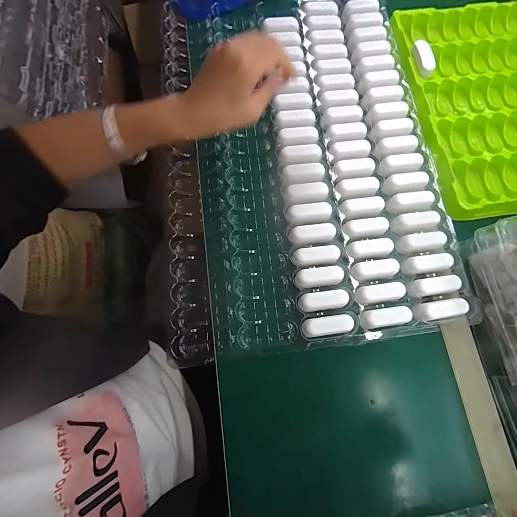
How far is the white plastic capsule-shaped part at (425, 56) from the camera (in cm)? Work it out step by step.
Edge pixels: (417, 39), (429, 77)
True size ~ 6.5 cm
Size in the image = sqrt((429 - 417)**2 + (77 - 39)**2) = 40 px
Focal length ~ 260 px
Distance = focal length * true size / size in the image = 260 * 6.5 / 40 = 42.2 cm
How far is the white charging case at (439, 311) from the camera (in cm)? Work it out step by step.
Edge pixels: (417, 314), (469, 305)
True size ~ 6.7 cm
Size in the image = sqrt((469 - 417)**2 + (314 - 305)**2) = 53 px
Distance = focal length * true size / size in the image = 260 * 6.7 / 53 = 32.9 cm
